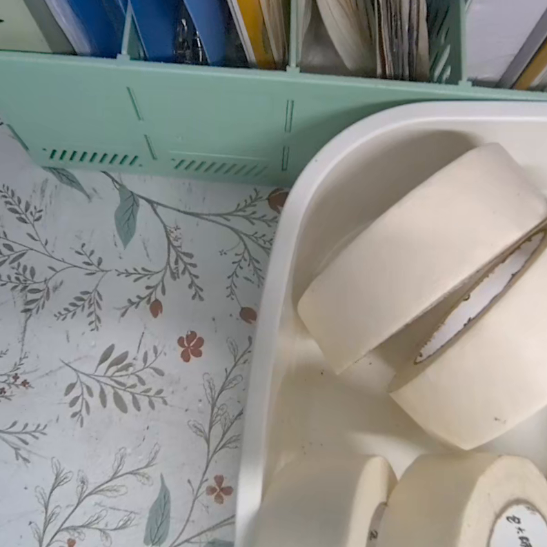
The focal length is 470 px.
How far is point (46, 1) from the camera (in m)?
0.212
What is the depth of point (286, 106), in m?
0.230
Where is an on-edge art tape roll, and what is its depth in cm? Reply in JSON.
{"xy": [468, 212], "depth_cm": 16.9}
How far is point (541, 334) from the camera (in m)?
0.162
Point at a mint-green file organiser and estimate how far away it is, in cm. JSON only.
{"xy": [128, 114], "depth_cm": 24.8}
